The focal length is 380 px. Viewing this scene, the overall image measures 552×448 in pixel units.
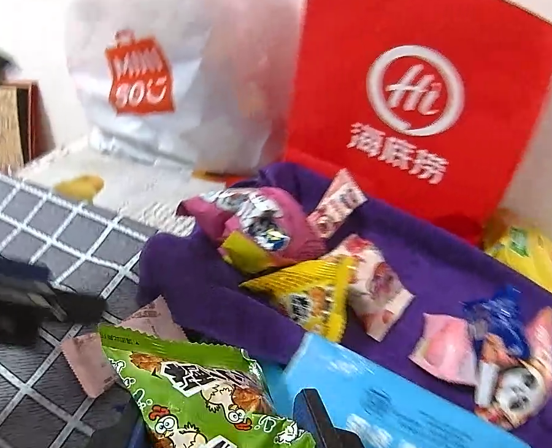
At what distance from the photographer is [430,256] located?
1.173 ft

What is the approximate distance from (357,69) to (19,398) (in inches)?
14.70

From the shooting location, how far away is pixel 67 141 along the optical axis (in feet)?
2.27

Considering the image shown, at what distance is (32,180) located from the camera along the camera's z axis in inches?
14.59

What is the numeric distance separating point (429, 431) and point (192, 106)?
34.4cm

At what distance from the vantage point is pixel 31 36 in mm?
576

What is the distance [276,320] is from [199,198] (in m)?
0.10

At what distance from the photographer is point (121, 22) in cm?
32.6

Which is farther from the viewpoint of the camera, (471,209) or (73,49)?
(73,49)

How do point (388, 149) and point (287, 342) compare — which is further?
point (388, 149)

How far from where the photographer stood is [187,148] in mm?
403

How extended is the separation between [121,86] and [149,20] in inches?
3.79

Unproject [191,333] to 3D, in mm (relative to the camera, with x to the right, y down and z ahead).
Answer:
(-54, 70, 232)

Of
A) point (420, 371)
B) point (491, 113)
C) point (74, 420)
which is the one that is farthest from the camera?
point (491, 113)

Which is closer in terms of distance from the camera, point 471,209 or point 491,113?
point 491,113

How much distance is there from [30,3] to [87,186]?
509 millimetres

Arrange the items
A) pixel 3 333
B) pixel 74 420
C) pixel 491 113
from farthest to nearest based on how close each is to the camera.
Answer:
pixel 491 113 > pixel 74 420 > pixel 3 333

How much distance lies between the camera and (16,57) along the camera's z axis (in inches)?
24.36

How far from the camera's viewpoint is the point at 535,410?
19.9cm

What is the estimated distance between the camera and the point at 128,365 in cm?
10.2

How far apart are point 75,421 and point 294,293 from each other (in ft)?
0.52

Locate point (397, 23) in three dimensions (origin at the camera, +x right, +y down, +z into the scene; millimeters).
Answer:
(109, -179, 287)

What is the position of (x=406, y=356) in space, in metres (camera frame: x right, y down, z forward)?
(0.098, 0.092, 0.255)
